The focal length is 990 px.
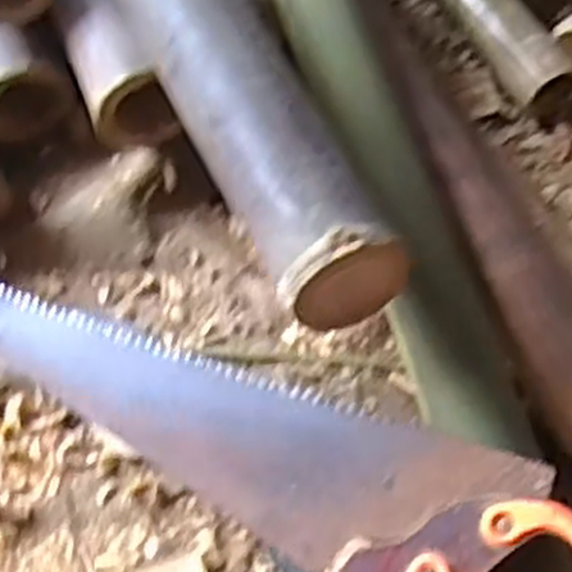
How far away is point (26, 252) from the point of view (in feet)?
2.377

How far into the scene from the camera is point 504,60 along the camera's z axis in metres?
0.761

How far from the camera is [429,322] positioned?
60.9cm

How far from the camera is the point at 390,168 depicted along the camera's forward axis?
636 millimetres

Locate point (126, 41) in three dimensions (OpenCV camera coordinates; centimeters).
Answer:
(-10.6, -16.3, 67.4)

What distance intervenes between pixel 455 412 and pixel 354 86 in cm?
22.6

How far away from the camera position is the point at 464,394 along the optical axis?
60.6 cm

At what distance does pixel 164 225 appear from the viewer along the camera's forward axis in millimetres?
738

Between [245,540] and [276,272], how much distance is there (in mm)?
187

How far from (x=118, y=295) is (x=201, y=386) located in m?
0.113

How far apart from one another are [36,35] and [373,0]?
0.815 ft

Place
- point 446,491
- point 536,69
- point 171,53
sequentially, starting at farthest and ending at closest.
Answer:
point 536,69, point 171,53, point 446,491

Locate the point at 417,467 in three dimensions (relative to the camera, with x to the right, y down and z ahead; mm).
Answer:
(78, 107, 576)

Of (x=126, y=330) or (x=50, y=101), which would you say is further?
(x=50, y=101)

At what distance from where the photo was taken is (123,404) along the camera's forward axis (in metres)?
0.665

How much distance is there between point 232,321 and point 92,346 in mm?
99

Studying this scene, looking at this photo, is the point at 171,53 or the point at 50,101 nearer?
the point at 171,53

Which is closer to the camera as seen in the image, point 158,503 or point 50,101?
point 158,503

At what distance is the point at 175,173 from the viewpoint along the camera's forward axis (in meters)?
0.727

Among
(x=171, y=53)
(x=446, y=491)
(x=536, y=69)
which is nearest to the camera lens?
(x=446, y=491)

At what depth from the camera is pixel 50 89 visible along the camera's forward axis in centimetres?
74.3

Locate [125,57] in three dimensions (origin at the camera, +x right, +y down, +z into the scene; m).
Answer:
(-0.107, -0.153, 0.675)

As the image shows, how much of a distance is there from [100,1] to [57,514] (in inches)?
13.80
